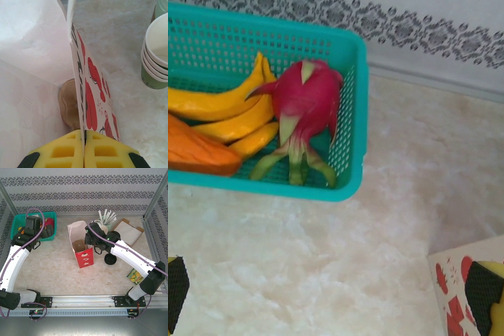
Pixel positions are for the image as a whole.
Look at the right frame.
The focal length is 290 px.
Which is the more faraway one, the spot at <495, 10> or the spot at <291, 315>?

the spot at <495, 10>

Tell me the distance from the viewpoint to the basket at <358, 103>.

36.5 cm

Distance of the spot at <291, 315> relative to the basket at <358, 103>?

27.8 cm

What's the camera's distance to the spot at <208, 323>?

33.0 cm

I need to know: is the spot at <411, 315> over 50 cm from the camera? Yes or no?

no

